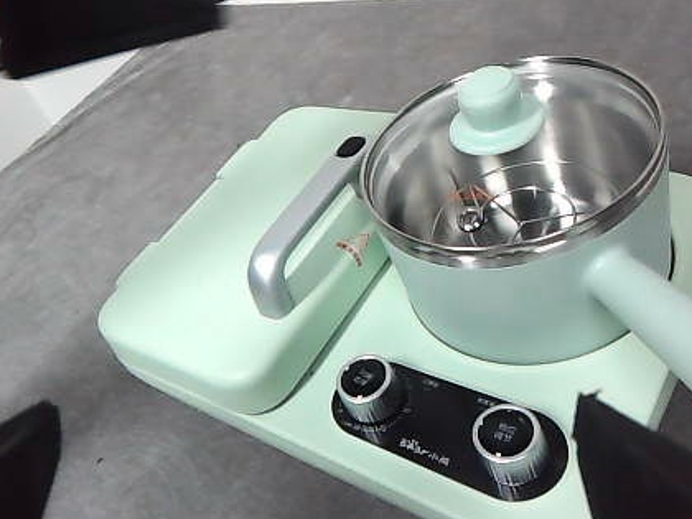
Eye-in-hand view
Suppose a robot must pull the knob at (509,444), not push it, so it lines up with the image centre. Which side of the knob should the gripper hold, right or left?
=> left
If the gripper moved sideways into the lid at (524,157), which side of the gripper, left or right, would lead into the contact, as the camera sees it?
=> right
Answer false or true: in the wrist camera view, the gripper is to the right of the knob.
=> false
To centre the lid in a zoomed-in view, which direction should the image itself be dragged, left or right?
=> left
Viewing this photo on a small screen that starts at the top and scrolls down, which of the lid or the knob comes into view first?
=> the lid
